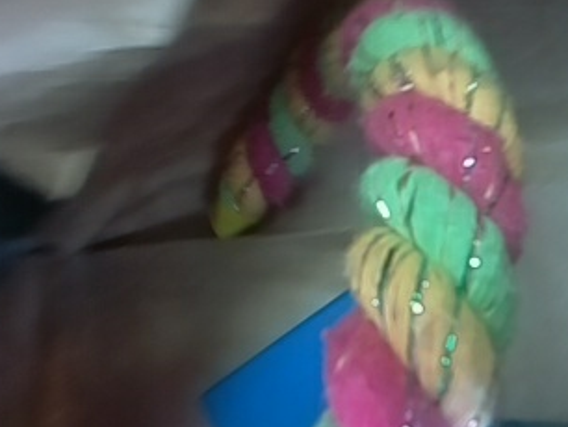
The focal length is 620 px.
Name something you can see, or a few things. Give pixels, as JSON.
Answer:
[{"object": "rope", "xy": [426, 314]}]

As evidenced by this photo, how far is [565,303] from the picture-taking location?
0.144 m

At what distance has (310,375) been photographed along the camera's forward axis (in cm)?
14.4

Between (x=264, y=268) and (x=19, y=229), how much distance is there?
0.295 ft

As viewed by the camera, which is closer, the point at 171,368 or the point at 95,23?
the point at 95,23

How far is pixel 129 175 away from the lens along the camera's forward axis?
162 mm

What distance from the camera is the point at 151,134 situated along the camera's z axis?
5.67 inches

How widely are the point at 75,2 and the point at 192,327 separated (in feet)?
0.355

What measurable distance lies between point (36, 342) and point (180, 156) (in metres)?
0.068

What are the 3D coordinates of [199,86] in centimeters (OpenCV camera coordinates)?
(-1.8, -2.6, 13.2)

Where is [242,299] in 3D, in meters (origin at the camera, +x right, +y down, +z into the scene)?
(-0.012, 0.023, 0.169)

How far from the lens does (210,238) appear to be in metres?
0.174

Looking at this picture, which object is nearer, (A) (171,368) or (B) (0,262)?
(B) (0,262)

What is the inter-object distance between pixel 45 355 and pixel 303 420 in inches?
3.26

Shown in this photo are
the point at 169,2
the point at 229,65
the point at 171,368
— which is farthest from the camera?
the point at 171,368

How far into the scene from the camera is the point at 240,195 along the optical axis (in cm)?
16.2

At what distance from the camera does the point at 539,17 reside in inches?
5.32

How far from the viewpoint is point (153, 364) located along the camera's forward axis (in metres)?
0.174
